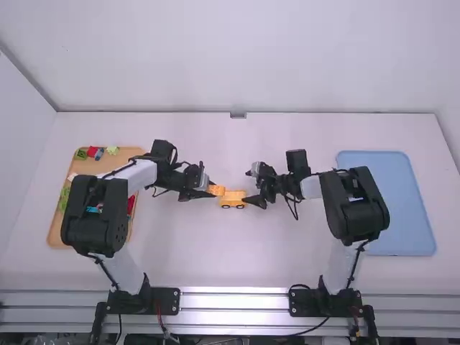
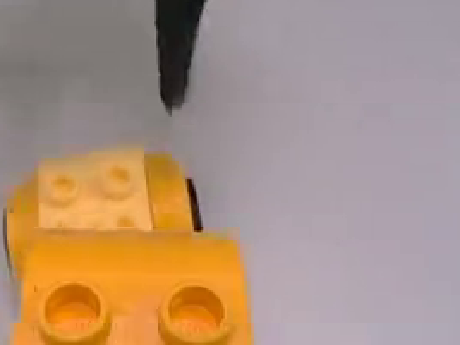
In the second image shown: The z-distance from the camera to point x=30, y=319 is 0.087 meters.
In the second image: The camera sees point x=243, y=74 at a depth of 0.267 meters.
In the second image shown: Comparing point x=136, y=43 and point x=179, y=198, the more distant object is point x=136, y=43.
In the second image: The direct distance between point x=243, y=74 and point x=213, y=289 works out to 0.185 meters.
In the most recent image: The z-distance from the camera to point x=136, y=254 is 0.095 meters.
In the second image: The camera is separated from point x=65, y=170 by 0.193 meters.
